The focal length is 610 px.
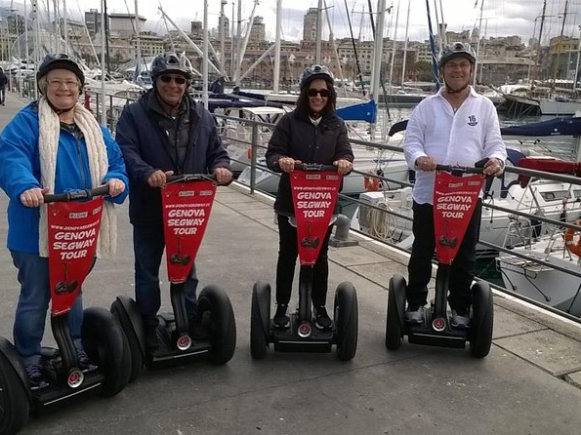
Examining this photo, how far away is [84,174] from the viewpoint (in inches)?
121

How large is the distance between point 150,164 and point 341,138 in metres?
1.20

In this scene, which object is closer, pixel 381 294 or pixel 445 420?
pixel 445 420

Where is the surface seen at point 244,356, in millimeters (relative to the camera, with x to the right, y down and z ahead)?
(-298, 905, 3954)

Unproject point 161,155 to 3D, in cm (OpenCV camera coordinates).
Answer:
(-74, -36, 351)

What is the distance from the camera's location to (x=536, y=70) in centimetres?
4127

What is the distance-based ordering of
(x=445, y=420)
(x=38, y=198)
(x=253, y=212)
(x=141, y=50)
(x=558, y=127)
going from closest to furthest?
(x=38, y=198) → (x=445, y=420) → (x=253, y=212) → (x=558, y=127) → (x=141, y=50)

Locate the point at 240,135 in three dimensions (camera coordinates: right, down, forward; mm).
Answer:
(-1445, -2394, 17644)

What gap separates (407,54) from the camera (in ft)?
121

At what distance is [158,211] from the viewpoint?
3.58 metres

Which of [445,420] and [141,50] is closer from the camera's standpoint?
[445,420]

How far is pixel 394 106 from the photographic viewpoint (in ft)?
116

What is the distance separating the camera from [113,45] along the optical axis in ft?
130

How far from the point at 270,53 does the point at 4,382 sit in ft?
68.0

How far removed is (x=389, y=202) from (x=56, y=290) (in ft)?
31.4

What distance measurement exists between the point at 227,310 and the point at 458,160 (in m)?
1.75

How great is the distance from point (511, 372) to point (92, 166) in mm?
2827

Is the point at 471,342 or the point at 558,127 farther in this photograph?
the point at 558,127

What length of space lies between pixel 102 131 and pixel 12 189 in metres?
0.62

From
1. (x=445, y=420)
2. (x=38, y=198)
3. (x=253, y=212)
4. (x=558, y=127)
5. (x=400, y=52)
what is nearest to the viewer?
(x=38, y=198)

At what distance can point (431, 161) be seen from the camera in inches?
148

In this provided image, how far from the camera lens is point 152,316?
3697 mm

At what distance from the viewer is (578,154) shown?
1240 centimetres
